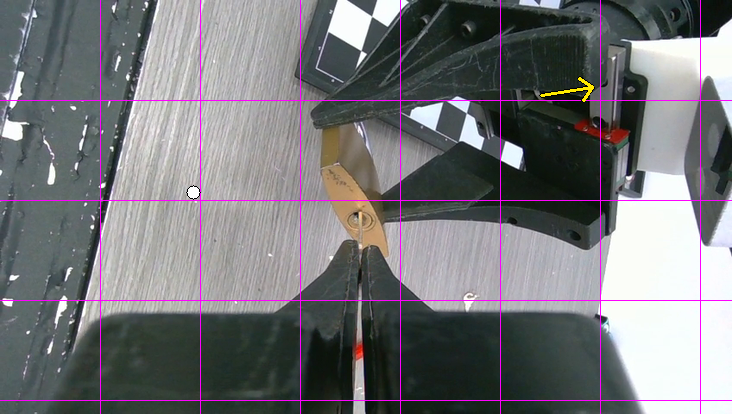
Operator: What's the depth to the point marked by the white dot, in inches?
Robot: 11.8 inches.
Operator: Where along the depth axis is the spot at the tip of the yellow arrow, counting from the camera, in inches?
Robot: 4.8 inches.
